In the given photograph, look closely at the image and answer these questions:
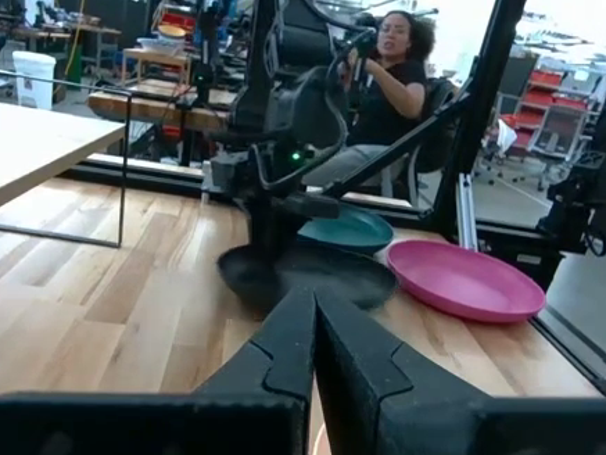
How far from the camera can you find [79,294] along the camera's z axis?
422 mm

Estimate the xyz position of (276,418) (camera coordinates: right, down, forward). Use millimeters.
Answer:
(-2, 15, 34)

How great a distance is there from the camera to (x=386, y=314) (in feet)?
1.657

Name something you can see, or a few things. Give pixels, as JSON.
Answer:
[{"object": "person", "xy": [391, 78]}]

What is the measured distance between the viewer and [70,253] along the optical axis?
0.492m

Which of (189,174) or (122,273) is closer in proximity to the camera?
(122,273)

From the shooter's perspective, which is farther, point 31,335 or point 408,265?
point 408,265

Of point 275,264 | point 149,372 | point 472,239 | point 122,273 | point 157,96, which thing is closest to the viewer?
point 149,372

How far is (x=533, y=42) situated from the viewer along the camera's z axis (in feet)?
14.652

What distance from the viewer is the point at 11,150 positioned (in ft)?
1.048

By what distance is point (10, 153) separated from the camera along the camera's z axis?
1.024 feet

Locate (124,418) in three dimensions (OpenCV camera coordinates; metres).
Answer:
(-0.014, 0.015, 0.033)

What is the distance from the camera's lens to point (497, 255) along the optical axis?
85.5 cm

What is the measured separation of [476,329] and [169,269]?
0.352m

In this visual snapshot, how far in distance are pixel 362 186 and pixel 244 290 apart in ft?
1.582

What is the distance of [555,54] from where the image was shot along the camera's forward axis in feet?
14.681

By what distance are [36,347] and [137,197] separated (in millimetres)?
380

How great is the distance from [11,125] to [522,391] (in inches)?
20.60
